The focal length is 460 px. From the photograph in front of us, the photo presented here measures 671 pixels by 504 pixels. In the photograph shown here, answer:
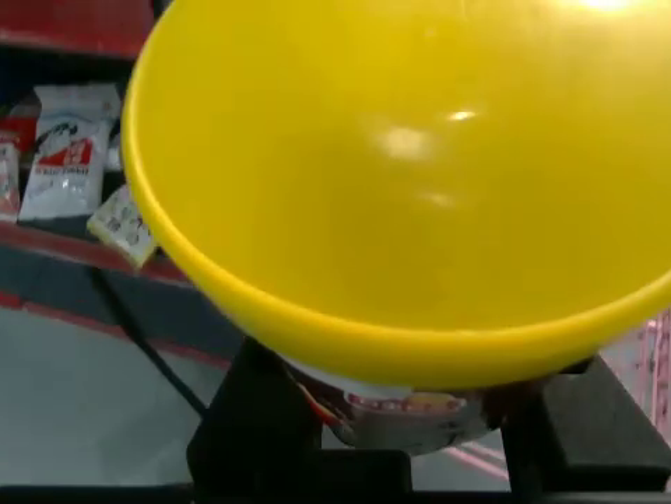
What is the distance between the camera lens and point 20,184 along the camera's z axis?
0.760 metres

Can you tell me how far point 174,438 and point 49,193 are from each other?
0.604 metres

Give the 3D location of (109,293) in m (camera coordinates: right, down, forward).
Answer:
(-0.527, 0.097, 1.113)

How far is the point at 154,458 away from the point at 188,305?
0.337 metres

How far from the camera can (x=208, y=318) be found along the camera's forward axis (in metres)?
1.035

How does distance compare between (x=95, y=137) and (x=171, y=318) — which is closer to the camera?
(x=95, y=137)

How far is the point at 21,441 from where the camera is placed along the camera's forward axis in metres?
1.104

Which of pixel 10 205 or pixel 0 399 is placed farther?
pixel 0 399

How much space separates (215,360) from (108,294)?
33.0cm

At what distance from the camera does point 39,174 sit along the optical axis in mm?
715

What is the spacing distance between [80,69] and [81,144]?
20.2 cm

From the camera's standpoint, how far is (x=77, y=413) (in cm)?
110.4

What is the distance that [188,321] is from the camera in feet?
3.410

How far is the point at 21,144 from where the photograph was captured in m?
0.739

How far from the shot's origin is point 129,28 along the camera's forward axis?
231 millimetres

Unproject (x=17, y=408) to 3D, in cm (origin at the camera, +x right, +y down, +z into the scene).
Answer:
(-75.1, 37.0, 113.7)
